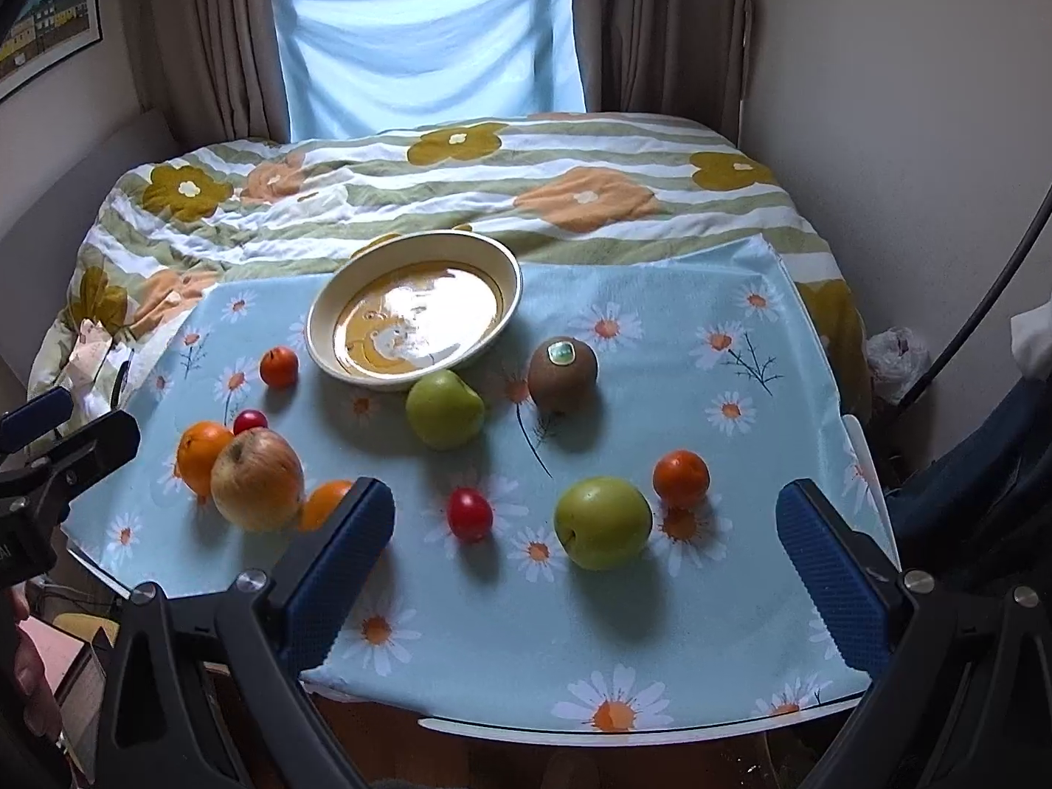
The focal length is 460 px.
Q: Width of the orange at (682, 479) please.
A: It's about 3.5 centimeters across.
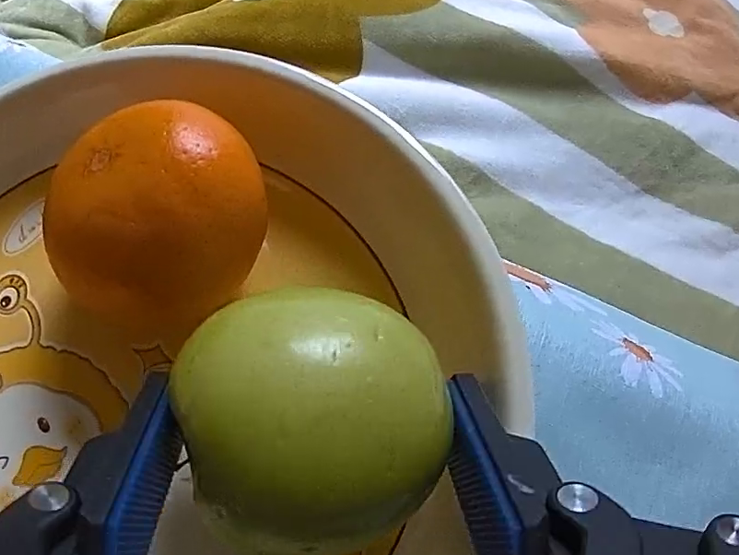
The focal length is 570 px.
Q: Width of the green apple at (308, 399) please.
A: It's about 4.8 centimeters across.
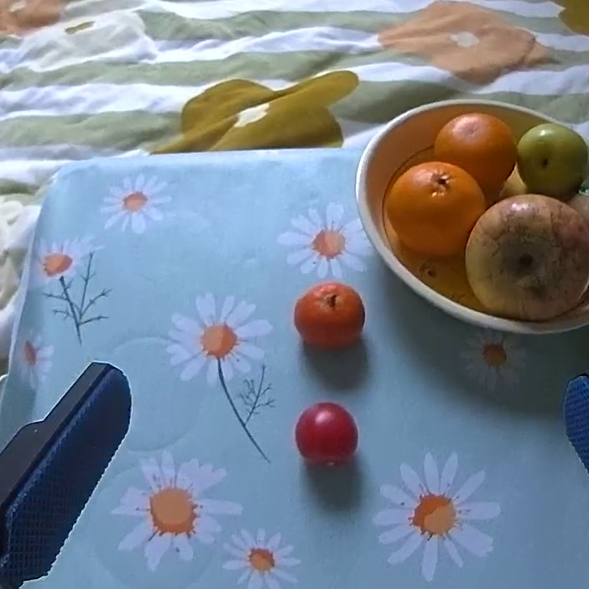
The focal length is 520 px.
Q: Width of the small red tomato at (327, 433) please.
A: It's about 3.0 centimeters across.
